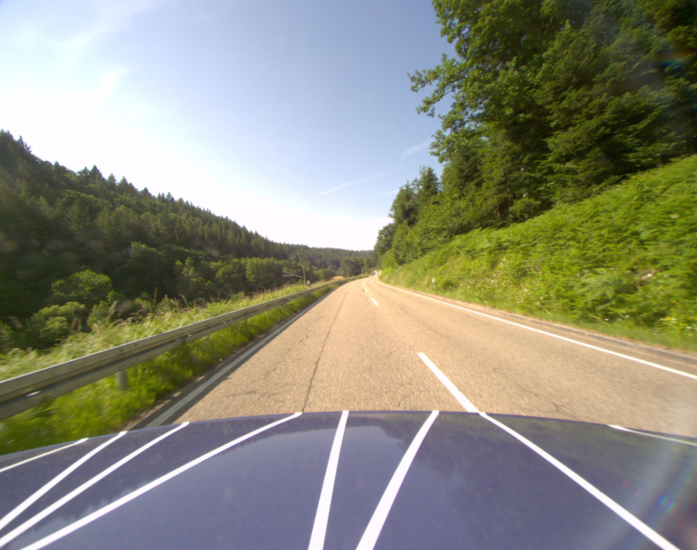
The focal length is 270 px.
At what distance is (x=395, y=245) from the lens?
162ft

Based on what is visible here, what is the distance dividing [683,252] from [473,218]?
23413 mm

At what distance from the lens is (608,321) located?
645 cm

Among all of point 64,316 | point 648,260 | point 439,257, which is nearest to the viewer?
point 648,260

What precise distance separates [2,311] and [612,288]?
124568 millimetres

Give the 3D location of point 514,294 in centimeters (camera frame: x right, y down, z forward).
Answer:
(644, 75, 1042)

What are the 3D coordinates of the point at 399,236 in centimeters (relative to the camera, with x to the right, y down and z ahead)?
(931, -705, 4874)

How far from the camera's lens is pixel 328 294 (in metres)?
22.9

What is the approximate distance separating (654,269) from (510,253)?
6741 mm

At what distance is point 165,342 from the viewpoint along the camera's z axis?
15.9ft

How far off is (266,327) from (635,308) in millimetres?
8758

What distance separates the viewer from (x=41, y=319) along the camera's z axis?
60364mm

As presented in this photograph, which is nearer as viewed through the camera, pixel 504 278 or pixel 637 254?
pixel 637 254

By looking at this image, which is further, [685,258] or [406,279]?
[406,279]

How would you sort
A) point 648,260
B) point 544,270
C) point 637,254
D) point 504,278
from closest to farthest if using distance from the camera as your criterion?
point 648,260, point 637,254, point 544,270, point 504,278

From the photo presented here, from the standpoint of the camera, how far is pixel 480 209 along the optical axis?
80.5ft

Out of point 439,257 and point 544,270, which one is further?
point 439,257

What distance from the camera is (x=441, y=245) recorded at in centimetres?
2483

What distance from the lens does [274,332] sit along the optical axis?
804cm

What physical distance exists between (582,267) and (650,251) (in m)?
1.41

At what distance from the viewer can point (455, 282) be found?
51.8 ft

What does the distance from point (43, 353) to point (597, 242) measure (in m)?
88.2

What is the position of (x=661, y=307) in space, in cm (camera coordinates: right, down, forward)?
(654, 68, 562)
